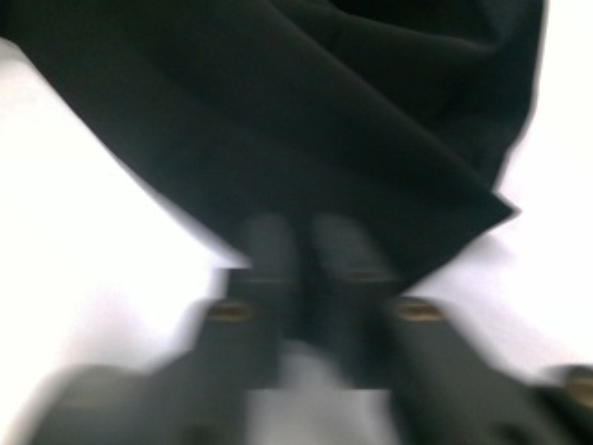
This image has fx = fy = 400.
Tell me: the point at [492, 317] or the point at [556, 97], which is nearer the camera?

The point at [492, 317] is closest.

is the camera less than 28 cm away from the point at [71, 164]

Yes

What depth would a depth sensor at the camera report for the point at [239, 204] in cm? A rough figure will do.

The point at [239, 204] sits about 10 cm away.

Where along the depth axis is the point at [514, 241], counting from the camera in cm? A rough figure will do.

I'd say 12 cm.

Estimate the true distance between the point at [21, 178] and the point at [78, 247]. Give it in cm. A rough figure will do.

I'd say 3 cm.

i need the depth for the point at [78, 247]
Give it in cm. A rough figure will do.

11 cm or so.

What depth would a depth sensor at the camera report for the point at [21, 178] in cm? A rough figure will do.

It's 12 cm away.

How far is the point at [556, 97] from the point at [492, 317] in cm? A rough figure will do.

10 cm

